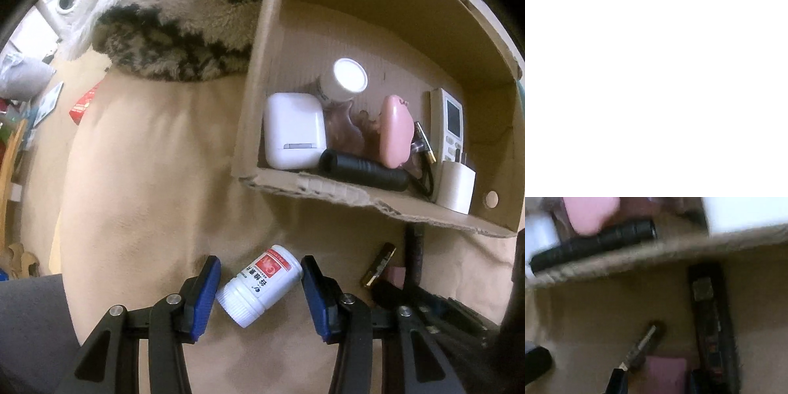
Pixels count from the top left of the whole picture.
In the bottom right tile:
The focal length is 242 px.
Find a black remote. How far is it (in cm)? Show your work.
Pixel: (712, 326)
Endpoints: (695, 341), (734, 335)
Apparent span = √((734 - 695)² + (341 - 335)²) = 39 px
Actual span ≈ 2.0 cm
Distance from the camera = focal length · actual span / apparent span = 242 · 2.0 / 39 = 12.4 cm
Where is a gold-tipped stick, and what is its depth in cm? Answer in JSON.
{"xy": [643, 345], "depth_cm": 13.7}
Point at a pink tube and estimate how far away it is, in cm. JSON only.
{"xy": [665, 392], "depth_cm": 12.2}
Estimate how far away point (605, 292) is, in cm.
15.5
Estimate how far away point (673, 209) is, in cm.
13.2
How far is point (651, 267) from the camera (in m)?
0.142
